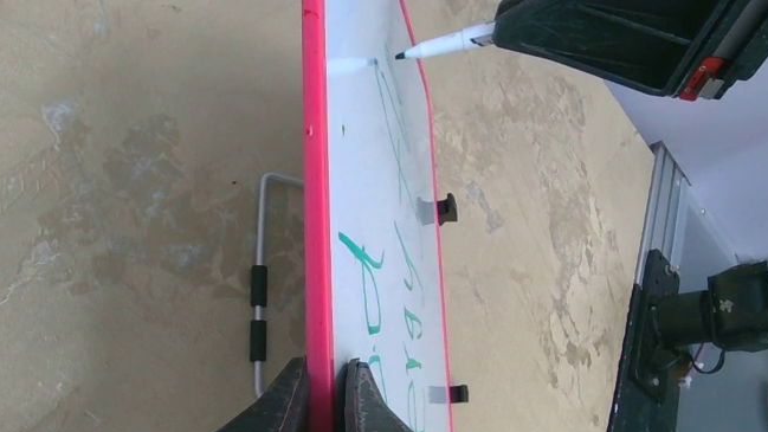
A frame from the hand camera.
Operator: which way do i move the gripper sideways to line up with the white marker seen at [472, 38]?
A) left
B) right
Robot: B
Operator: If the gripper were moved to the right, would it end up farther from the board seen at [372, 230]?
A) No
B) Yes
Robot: A
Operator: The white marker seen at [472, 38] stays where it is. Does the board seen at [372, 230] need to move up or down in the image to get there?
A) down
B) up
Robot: B
